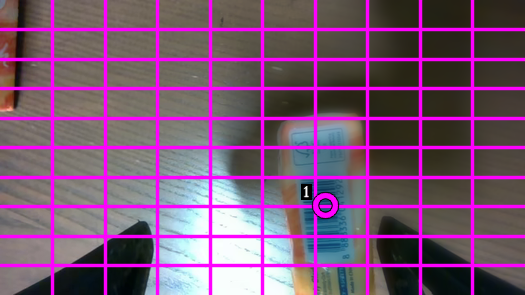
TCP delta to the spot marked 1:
Right 21 millimetres; up 18 millimetres; back 2 millimetres.
